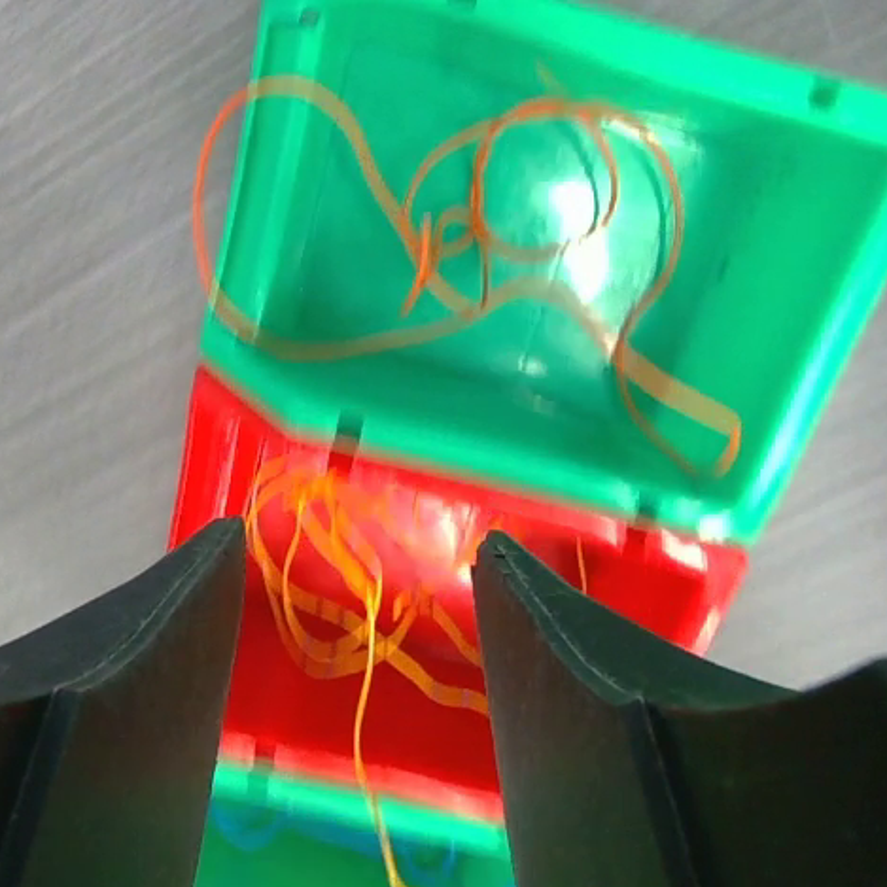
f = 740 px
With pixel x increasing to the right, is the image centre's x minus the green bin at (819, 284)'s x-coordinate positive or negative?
negative
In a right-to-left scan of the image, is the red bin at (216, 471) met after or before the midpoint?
after
